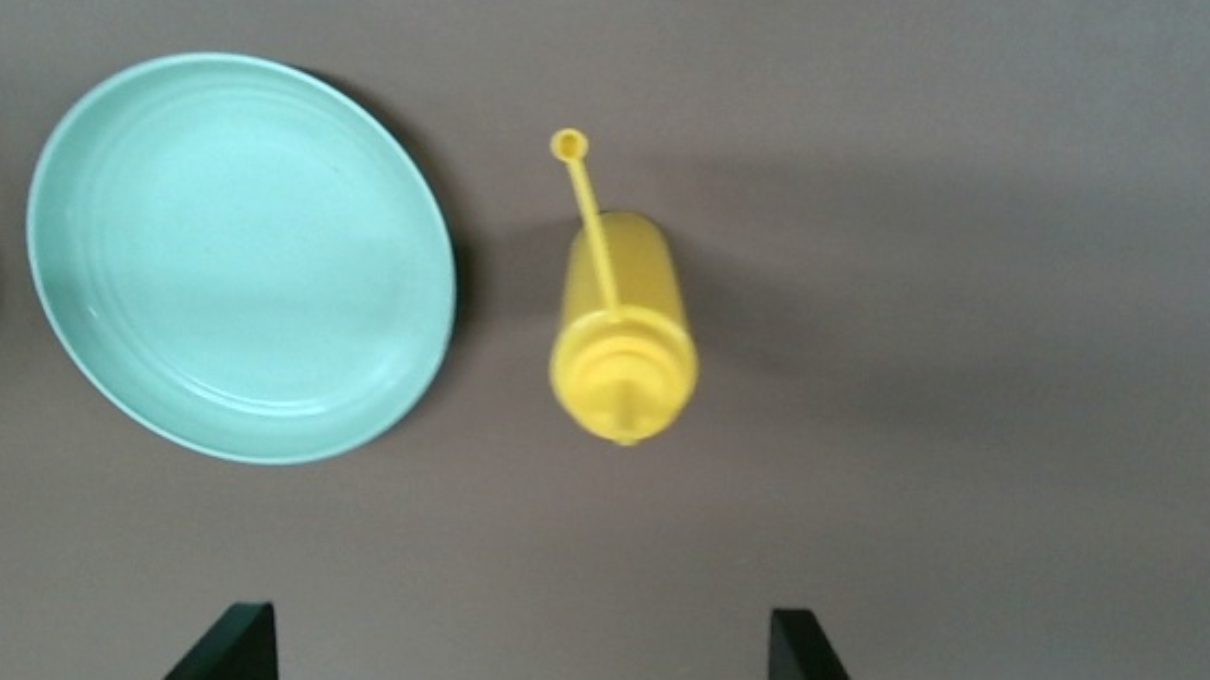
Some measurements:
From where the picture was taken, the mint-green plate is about 0.41 metres away.
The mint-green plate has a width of 0.20 metres.
